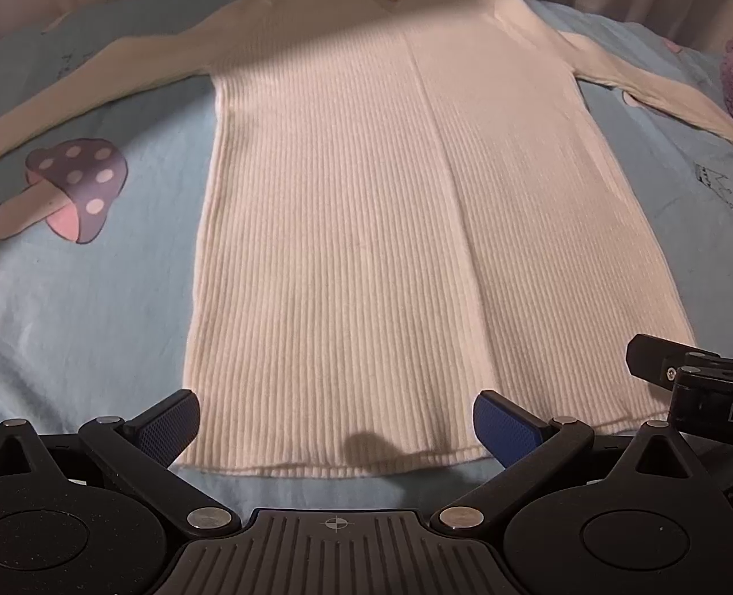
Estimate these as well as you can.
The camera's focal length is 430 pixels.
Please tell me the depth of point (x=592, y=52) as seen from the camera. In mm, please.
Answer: 394 millimetres
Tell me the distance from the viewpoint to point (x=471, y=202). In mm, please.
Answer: 269 millimetres
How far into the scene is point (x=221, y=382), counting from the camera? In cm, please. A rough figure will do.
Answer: 21 centimetres
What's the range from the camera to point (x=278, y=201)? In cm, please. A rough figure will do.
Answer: 26 centimetres
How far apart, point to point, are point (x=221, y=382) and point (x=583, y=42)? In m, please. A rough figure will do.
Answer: 0.52 metres
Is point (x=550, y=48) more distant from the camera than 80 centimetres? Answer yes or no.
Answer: no
